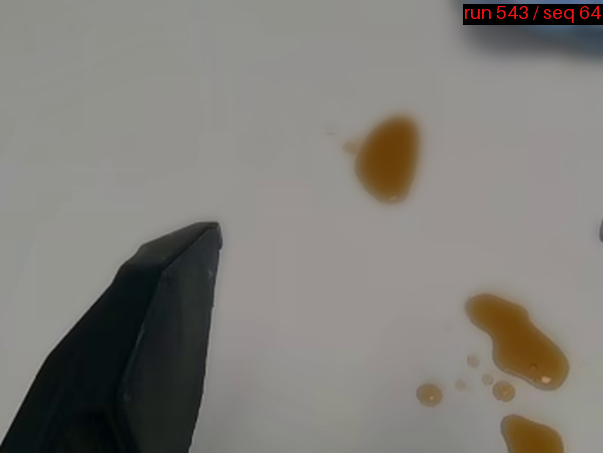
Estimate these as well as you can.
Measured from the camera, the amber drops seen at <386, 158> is 33.0 cm away.
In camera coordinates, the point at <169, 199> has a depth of 32.1 cm.
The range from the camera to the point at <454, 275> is 28.5 cm.
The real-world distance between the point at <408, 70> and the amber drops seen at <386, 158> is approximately 7.2 cm.
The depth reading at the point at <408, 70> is 37.3 cm.
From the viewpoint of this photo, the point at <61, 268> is 29.9 cm away.
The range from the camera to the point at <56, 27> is 41.3 cm.
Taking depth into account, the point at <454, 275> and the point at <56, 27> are 28.5 cm apart.
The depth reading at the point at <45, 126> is 35.8 cm.
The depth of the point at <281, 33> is 40.1 cm.
